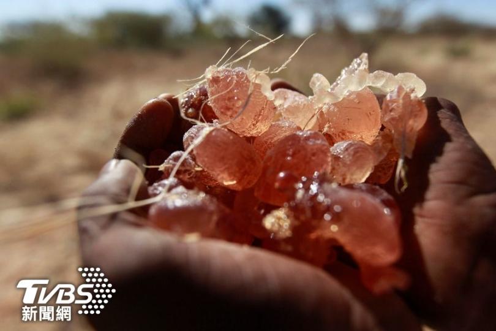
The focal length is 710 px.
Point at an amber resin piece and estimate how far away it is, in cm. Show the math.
Location: (355, 228)
Edges: (306, 182), (406, 278)
Size in pixels = sqrt((406 - 306)**2 + (278 - 182)**2) = 139 px
True size ~ 4.2 cm
Depth = focal length * true size / size in pixels = 710 * 4.2 / 139 = 21.5 cm
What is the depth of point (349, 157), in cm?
24.4
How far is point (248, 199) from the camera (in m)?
0.241
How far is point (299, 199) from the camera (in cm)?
22.2
